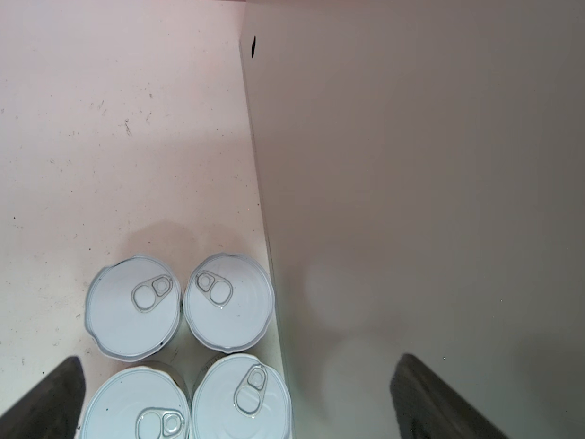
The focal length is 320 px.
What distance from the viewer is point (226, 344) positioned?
251mm

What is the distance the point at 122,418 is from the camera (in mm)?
214

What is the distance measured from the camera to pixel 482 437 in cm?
7.7

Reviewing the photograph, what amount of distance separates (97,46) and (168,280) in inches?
12.43

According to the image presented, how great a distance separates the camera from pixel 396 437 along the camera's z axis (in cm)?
16.5

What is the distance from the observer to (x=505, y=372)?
113 mm

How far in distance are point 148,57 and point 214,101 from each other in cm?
10.5

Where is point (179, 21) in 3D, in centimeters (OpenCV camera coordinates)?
(-15.8, -26.1, 40.9)

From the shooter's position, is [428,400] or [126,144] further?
[126,144]

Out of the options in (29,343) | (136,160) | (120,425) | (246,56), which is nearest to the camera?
(120,425)

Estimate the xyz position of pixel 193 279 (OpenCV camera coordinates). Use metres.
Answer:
(-0.083, 0.046, 0.257)

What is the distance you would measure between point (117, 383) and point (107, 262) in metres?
0.117

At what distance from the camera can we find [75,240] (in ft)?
0.944

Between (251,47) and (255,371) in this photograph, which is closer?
(255,371)

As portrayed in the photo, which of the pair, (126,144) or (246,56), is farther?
(246,56)

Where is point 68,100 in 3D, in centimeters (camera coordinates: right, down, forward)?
(-26.4, -13.1, 32.6)

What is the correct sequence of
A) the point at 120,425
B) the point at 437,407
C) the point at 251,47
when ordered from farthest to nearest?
the point at 251,47, the point at 120,425, the point at 437,407

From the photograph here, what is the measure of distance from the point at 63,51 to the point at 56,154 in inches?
5.51

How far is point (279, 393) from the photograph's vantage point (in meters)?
0.251

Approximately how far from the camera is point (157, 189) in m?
0.328

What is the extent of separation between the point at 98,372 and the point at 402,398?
0.898ft

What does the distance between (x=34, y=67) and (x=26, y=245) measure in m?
0.211

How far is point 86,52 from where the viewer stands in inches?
13.88
